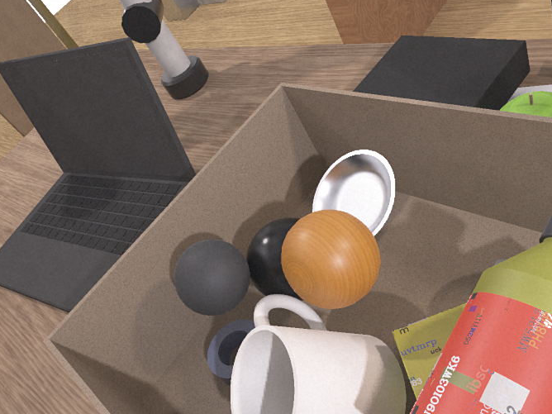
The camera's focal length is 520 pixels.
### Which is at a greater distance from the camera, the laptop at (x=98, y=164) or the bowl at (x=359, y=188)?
the laptop

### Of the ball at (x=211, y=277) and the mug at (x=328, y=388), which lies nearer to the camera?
the mug

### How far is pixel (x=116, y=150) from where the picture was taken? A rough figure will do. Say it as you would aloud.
twenty-seven inches

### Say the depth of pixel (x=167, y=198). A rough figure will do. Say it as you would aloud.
twenty-five inches

